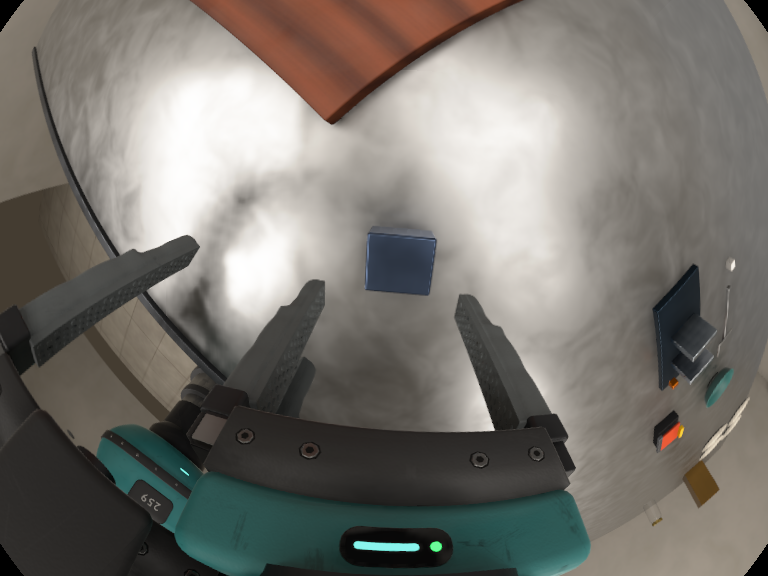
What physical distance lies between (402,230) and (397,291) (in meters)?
0.047

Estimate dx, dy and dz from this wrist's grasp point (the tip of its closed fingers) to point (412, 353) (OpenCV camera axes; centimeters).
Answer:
(2.3, 5.7, 9.8)

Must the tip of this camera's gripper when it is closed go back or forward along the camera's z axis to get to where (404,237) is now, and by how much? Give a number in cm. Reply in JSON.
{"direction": "forward", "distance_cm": 2.4}

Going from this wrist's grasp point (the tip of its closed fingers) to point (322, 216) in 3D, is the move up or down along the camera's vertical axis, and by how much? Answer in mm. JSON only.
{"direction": "up", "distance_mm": 66}

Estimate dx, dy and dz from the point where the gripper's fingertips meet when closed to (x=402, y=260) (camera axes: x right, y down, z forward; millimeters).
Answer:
(9, -27, 31)

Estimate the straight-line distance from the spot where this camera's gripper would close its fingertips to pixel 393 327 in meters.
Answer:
0.093

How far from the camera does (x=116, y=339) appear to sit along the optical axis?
1488mm

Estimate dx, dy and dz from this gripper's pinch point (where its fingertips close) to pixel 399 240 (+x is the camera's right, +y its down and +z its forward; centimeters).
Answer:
(0.6, -4.0, 2.5)

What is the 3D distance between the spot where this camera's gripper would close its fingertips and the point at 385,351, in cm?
11.3

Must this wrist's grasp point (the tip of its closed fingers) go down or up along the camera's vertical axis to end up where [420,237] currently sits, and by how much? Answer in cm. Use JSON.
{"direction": "up", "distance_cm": 4.3}

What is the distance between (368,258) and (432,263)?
4.6 cm

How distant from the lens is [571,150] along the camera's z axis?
0.180m

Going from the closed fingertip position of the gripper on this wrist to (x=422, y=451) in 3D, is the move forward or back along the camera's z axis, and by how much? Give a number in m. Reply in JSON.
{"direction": "back", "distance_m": 0.115}

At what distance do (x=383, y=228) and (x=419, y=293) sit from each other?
0.186 ft

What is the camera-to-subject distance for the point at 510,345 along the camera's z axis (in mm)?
114

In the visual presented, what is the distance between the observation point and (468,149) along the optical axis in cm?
19.1

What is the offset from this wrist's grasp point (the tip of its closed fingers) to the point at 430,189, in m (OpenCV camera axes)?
(0.032, -0.084, 0.038)

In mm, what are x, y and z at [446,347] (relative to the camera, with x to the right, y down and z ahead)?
(61, 58, 261)

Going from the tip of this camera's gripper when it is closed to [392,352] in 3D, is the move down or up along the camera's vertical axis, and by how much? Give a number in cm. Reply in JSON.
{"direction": "down", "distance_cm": 5.6}

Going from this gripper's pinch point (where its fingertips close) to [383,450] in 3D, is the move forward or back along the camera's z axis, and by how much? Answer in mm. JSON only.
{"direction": "back", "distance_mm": 115}
